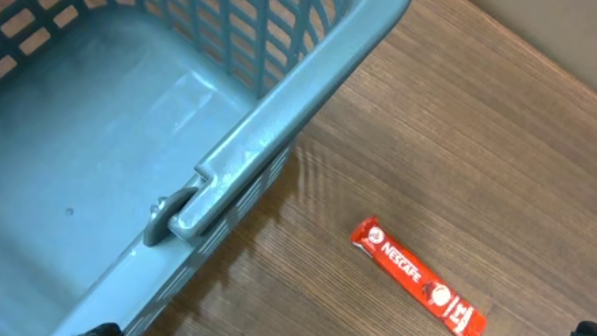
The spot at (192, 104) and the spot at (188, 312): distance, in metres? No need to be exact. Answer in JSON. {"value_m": 0.19}
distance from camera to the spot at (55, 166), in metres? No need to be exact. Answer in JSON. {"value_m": 0.40}
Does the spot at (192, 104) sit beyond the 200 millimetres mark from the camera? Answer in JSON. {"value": true}
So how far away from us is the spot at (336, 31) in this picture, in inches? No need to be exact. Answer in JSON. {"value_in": 6}
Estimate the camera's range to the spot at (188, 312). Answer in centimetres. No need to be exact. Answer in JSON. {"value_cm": 40}
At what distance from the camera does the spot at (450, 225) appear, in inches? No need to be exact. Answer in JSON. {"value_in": 17}
